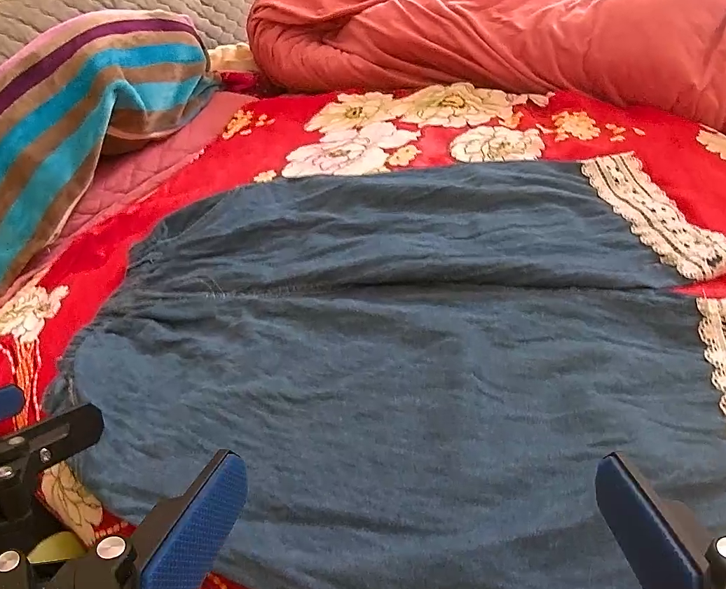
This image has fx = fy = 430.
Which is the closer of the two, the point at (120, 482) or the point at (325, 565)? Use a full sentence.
For the point at (120, 482) versus the point at (325, 565), closer to the camera is the point at (325, 565).

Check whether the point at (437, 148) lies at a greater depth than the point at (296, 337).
yes

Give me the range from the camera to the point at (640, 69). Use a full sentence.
From the lens, the point at (640, 69) is about 0.441m away.

